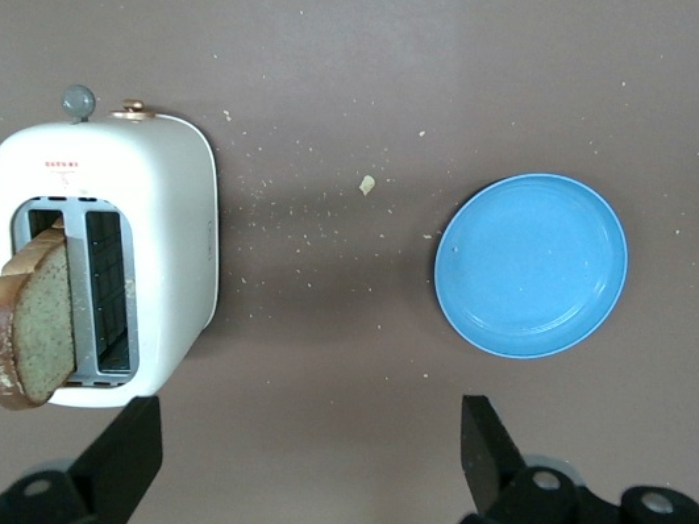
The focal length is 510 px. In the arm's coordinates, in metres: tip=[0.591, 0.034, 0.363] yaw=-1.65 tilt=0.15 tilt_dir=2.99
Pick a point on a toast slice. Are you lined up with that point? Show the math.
Toast slice: at (26, 303)
Where the gripper would land: (338, 189)
Error right in the image ≈ -0.196 m
Error up in the image ≈ -0.029 m
Image right, in the arm's axes = (cos(yaw), sin(yaw)) = (cos(-1.65), sin(-1.65)) = (-0.079, -0.997)
Image up, in the arm's axes = (-sin(yaw), cos(yaw)) = (0.997, -0.079)
Move = error right × image right + error up × image up = -0.196 × (-0.079, -0.997) + (-0.029) × (0.997, -0.079) = (-0.013, 0.198) m
Target = tip + move = (0.591, 0.034) + (-0.013, 0.198) = (0.578, 0.232) m
Length of the move = √((-0.013)² + 0.198²) = 0.198 m
Lined up (within 0.02 m)? 0.198 ≥ 0.02, so no
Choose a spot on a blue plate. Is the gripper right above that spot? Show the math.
Blue plate: at (532, 254)
Where the gripper would land: (338, 189)
Error right in the image ≈ 0.202 m
Error up in the image ≈ -0.073 m
Image right, in the arm's axes = (cos(yaw), sin(yaw)) = (cos(-1.65), sin(-1.65)) = (-0.079, -0.997)
Image up, in the arm's axes = (-sin(yaw), cos(yaw)) = (0.997, -0.079)
Move = error right × image right + error up × image up = 0.202 × (-0.079, -0.997) + (-0.073) × (0.997, -0.079) = (-0.089, -0.196) m
Target = tip + move = (0.591, 0.034) + (-0.089, -0.196) = (0.502, -0.162) m
Length of the move = √((-0.089)² + (-0.196)²) = 0.215 m
Lined up (within 0.02 m)? 0.215 ≥ 0.02, so no
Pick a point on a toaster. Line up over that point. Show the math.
Toaster: at (125, 178)
Where the gripper would land: (338, 189)
Error right in the image ≈ -0.147 m
Error up in the image ≈ 0.042 m
Image right, in the arm's axes = (cos(yaw), sin(yaw)) = (cos(-1.65), sin(-1.65)) = (-0.079, -0.997)
Image up, in the arm's axes = (-sin(yaw), cos(yaw)) = (0.997, -0.079)
Move = error right × image right + error up × image up = -0.147 × (-0.079, -0.997) + 0.042 × (0.997, -0.079) = (0.053, 0.143) m
Target = tip + move = (0.591, 0.034) + (0.053, 0.143) = (0.644, 0.177) m
Length of the move = √(0.053² + 0.143²) = 0.153 m
Lined up to begin with (within 0.02 m)? 0.153 ≥ 0.02, so no
